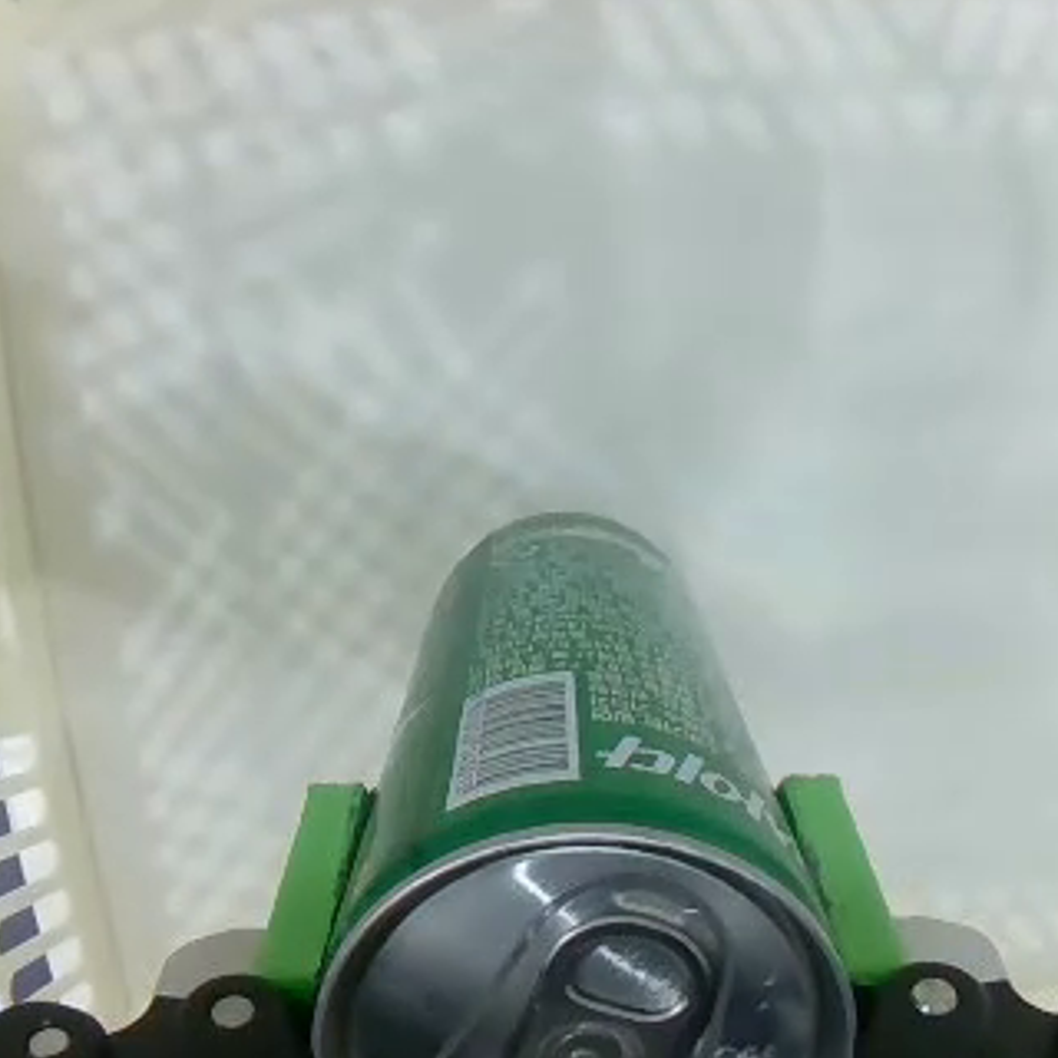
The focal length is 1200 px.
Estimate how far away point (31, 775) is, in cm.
21.7
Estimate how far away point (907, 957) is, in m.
0.11
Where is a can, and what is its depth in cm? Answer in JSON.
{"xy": [583, 1006], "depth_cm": 10.6}
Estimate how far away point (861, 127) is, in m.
0.21
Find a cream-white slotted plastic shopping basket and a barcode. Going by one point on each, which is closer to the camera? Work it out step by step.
Cream-white slotted plastic shopping basket: pixel (84, 186), depth ≈ 20.8 cm
Barcode: pixel (517, 742), depth ≈ 12.2 cm
Depths: 12.2 < 20.8
Closer: barcode
